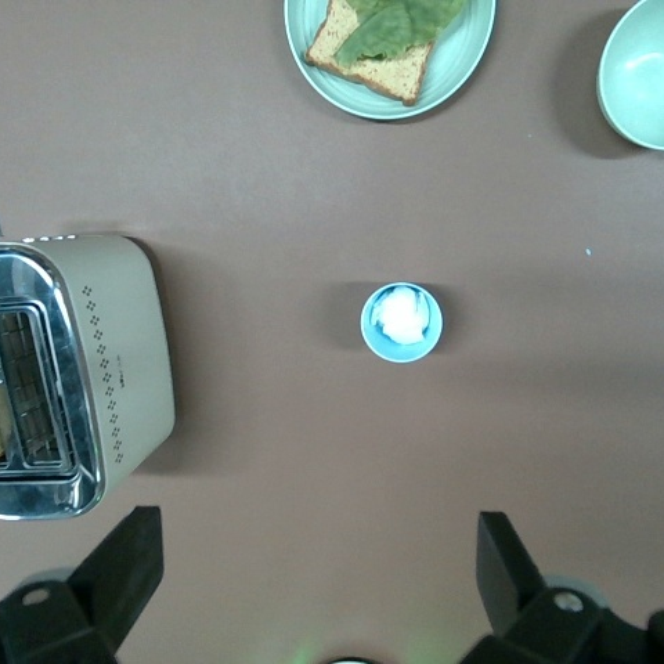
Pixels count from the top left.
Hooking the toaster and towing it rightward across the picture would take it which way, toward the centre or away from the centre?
toward the centre
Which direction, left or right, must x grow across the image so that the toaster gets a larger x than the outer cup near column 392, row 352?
left
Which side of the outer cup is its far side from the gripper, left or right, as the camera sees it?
right
